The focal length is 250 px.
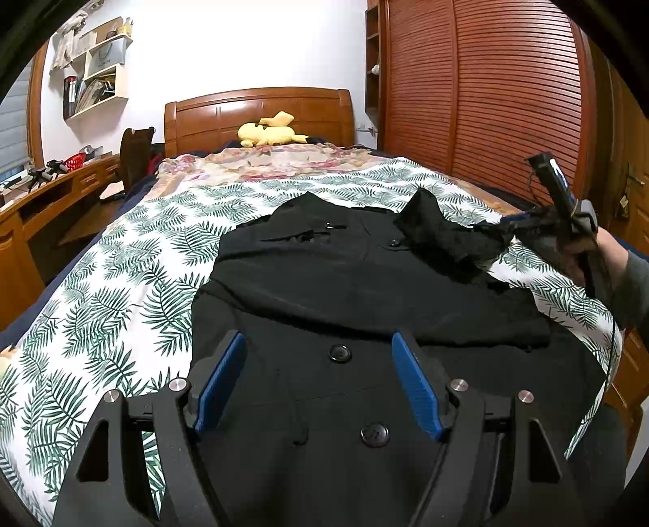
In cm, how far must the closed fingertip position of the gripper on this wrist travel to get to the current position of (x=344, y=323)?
14.8

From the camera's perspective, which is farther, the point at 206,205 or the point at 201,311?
the point at 206,205

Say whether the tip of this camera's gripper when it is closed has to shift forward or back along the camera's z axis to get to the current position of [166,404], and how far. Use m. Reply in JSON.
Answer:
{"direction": "back", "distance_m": 0.070}

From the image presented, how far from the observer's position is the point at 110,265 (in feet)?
1.312

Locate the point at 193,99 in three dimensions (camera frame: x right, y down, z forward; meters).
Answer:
(-0.881, -1.221, 1.283)

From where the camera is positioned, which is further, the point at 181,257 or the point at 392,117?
the point at 392,117

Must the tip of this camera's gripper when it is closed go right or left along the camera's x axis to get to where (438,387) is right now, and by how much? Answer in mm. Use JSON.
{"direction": "right", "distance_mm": 42}

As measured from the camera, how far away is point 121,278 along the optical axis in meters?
0.363

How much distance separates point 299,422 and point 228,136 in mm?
1801

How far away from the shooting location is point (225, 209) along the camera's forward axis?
0.601 metres

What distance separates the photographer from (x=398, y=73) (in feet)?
3.950

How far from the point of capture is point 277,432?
0.164 meters

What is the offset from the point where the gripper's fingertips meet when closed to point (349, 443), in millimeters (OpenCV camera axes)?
(23, 94, 27)

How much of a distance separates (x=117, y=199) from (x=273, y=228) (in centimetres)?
125.0

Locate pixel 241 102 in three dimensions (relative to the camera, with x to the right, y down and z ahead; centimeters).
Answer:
(-55.0, -121.4, 141.4)

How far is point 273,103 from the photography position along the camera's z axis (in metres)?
1.497

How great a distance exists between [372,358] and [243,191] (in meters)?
0.701

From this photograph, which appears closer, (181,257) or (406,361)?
(406,361)

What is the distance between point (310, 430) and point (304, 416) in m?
0.015

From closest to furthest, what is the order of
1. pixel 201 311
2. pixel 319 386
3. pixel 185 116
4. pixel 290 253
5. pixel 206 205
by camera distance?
pixel 319 386 → pixel 201 311 → pixel 290 253 → pixel 206 205 → pixel 185 116

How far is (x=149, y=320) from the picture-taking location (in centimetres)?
28.3

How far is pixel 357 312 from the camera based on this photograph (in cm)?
29.2

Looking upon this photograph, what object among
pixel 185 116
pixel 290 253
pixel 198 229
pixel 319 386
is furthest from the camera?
pixel 185 116

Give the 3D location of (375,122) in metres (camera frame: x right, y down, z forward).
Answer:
(0.477, -1.268, 1.788)

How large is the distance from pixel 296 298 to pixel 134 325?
0.227 m

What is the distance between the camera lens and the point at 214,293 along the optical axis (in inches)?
12.20

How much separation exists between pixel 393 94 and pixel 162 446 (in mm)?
1893
